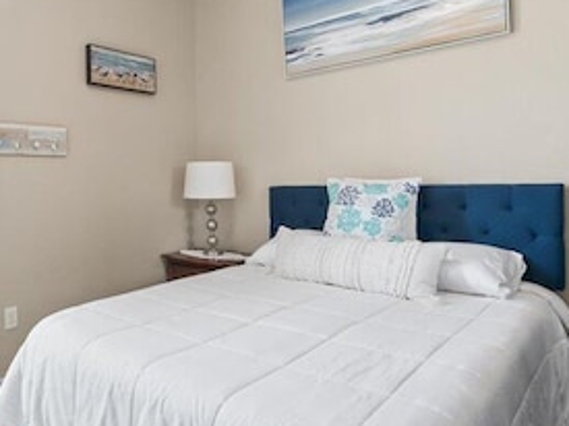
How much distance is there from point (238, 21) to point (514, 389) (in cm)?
277

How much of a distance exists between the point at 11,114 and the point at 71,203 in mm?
635

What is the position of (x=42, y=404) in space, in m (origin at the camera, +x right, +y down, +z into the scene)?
(-0.82, 0.65, 1.55)

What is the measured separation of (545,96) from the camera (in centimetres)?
269

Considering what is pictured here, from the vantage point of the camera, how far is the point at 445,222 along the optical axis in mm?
2874

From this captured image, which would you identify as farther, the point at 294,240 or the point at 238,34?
the point at 238,34

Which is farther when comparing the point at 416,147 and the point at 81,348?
the point at 416,147

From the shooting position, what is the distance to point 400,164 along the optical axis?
3.01 m

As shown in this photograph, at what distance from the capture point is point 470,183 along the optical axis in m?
2.86

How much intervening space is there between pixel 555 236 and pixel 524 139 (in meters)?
0.47

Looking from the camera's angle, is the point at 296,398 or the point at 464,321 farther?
the point at 464,321

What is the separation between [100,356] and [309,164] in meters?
2.09

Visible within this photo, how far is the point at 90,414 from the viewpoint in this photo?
1434mm

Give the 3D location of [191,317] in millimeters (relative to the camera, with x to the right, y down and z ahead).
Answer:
(-369, 390, 1850)

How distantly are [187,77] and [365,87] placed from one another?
1313 mm

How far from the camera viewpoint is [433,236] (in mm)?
2894

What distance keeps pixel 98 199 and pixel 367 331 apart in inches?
73.1

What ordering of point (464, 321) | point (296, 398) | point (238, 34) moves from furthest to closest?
1. point (238, 34)
2. point (464, 321)
3. point (296, 398)

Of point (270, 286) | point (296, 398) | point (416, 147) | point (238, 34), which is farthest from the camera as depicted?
point (238, 34)

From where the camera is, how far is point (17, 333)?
2.47m

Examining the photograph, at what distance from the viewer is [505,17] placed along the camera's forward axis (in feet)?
8.85

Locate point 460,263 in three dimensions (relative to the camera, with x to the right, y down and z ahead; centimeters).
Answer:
(70, 21, 248)

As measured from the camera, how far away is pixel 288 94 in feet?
10.9
